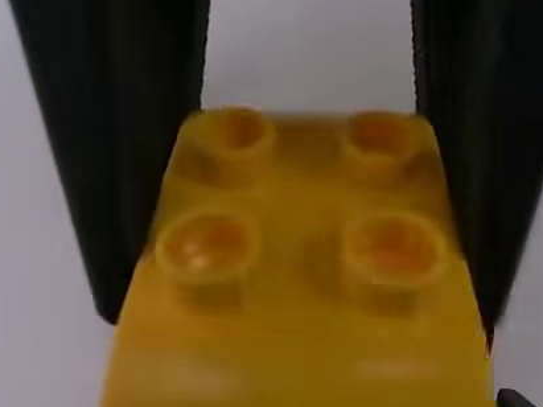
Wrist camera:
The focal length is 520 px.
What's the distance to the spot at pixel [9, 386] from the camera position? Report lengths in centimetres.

Estimated at 12 cm.

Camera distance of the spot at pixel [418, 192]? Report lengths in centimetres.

Its depth is about 6 cm.

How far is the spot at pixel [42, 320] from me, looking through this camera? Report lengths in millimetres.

Somewhere near 125 mm.

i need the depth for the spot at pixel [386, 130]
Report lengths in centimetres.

Looks like 7 cm.

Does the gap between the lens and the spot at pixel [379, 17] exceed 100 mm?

Yep.

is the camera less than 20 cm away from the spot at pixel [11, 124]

Yep.

